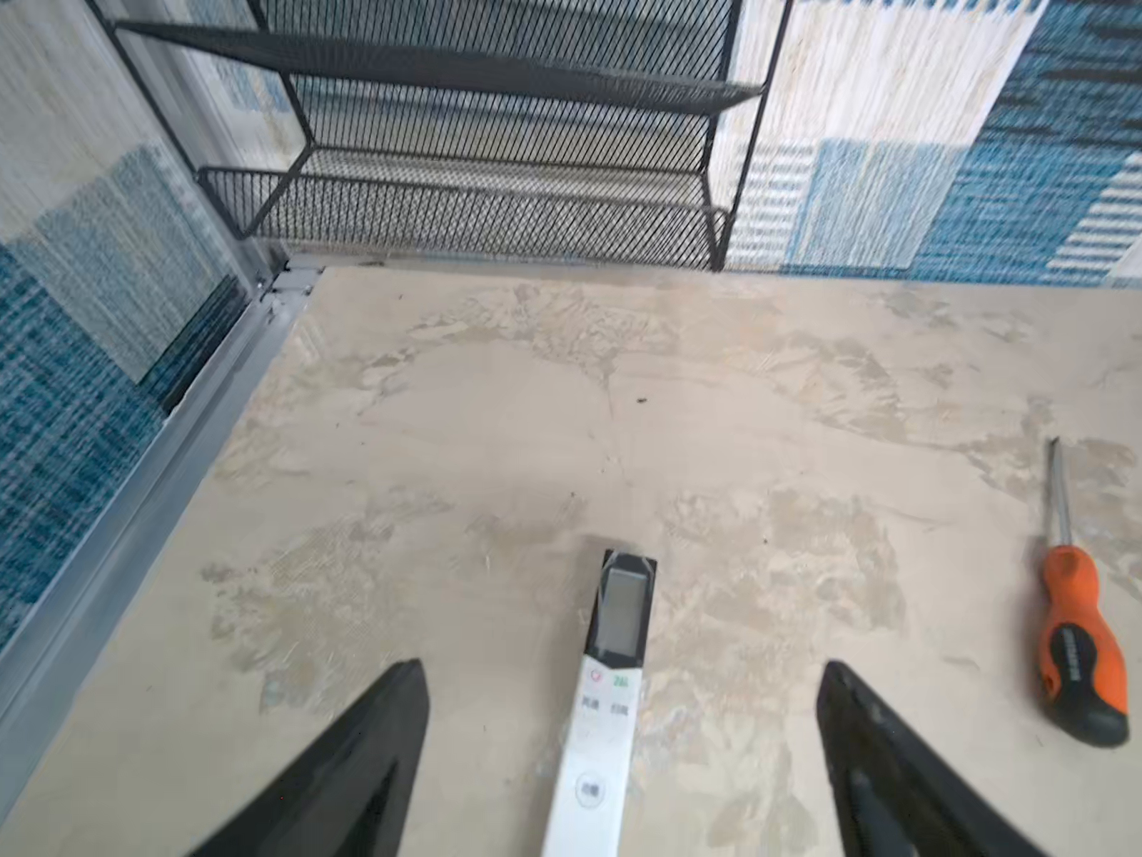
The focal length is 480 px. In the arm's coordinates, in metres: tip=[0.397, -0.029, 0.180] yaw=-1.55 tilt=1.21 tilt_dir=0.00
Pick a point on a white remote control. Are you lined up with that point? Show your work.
White remote control: pixel (593, 772)
Where the gripper would land if it went straight down: (594, 794)
Gap right in the picture ≈ -0.001 m
Gap up in the picture ≈ 0.007 m
Picture right, in the arm's axes = (cos(yaw), sin(yaw)) = (cos(-1.55), sin(-1.55)) = (0.021, -1.000)
Picture up, in the arm's axes = (-sin(yaw), cos(yaw)) = (1.000, 0.021)
Move = gap right · picture right + gap up · picture up = -0.001 · (0.021, -1.000) + 0.007 · (1.000, 0.021) = (0.007, 0.001) m
Target = tip + move = (0.397, -0.029) + (0.007, 0.001) = (0.404, -0.028) m
Distance to move = √(0.007² + 0.001²) = 0.007 m
Lined up (within 0.02 m)? 0.007 < 0.02, so yes
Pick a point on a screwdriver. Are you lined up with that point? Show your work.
Screwdriver: pixel (1083, 670)
Where the gripper would land if it went straight down: (594, 794)
Gap right in the picture ≈ 0.234 m
Gap up in the picture ≈ 0.042 m
Picture right, in the arm's axes = (cos(yaw), sin(yaw)) = (cos(-1.55), sin(-1.55)) = (0.021, -1.000)
Picture up, in the arm's axes = (-sin(yaw), cos(yaw)) = (1.000, 0.021)
Move = gap right · picture right + gap up · picture up = 0.234 · (0.021, -1.000) + 0.042 · (1.000, 0.021) = (0.047, -0.233) m
Target = tip + move = (0.397, -0.029) + (0.047, -0.233) = (0.444, -0.262) m
Distance to move = √(0.047² + (-0.233)²) = 0.238 m
Lined up (within 0.02 m)? 0.238 ≥ 0.02, so no
